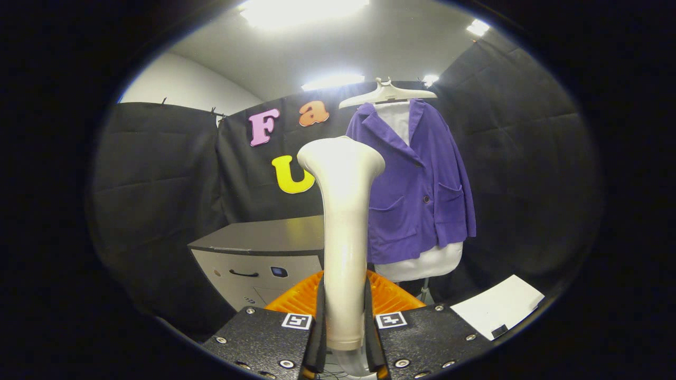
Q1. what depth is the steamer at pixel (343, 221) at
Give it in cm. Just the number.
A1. 12.4

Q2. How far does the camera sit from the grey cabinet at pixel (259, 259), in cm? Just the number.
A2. 38.7

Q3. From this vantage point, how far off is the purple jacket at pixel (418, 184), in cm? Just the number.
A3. 51.0

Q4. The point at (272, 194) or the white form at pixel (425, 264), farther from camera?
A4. point at (272, 194)

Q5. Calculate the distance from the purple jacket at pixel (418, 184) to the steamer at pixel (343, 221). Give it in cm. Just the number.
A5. 45.8

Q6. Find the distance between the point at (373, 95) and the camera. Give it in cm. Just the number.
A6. 54.8

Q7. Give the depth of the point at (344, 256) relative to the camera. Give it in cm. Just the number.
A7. 11.4

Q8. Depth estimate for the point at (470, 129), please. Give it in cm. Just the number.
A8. 82.7

